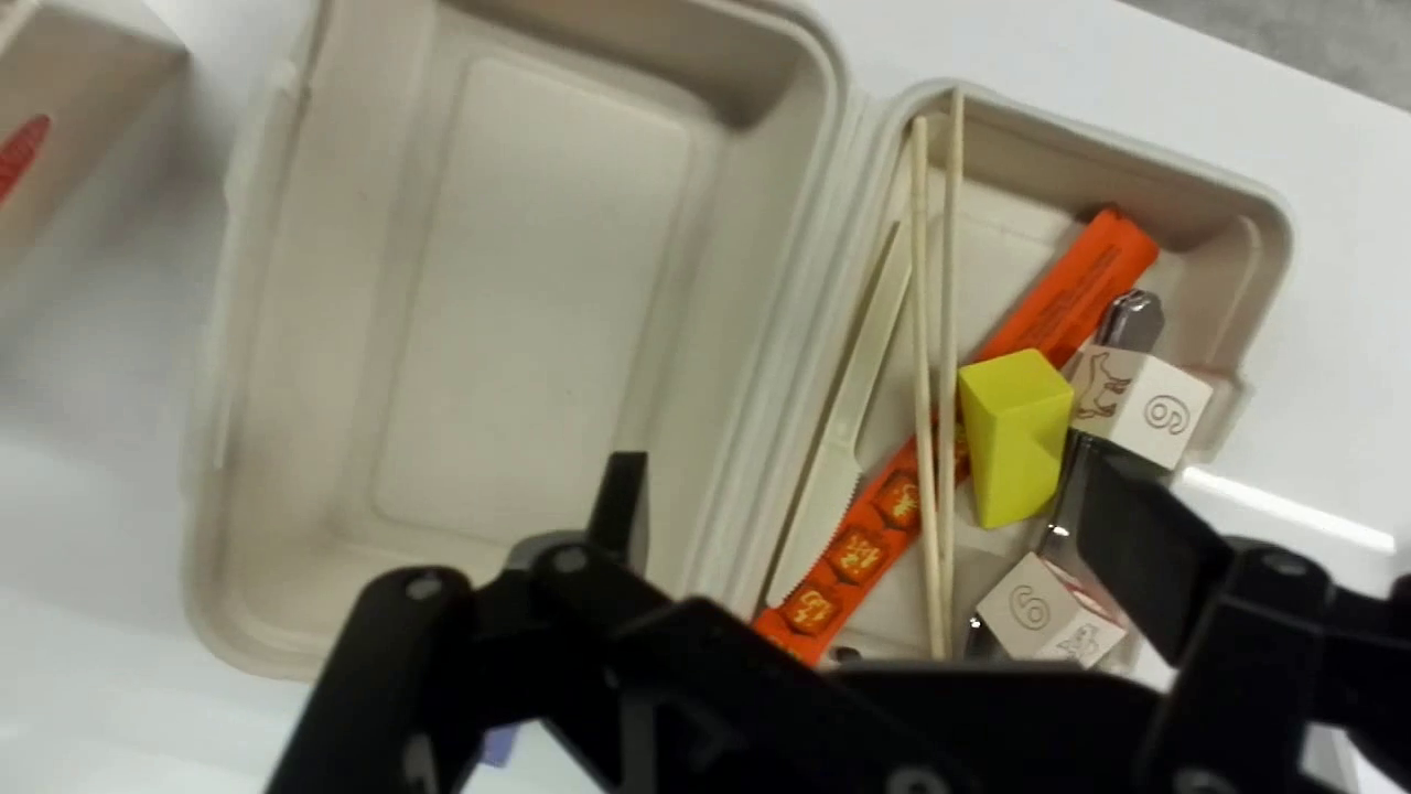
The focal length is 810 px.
The real-world width of the yellow block near [1016, 393] is close to 32 mm.
The range from the camera to the yellow block near [1016, 393] is 266 mm.
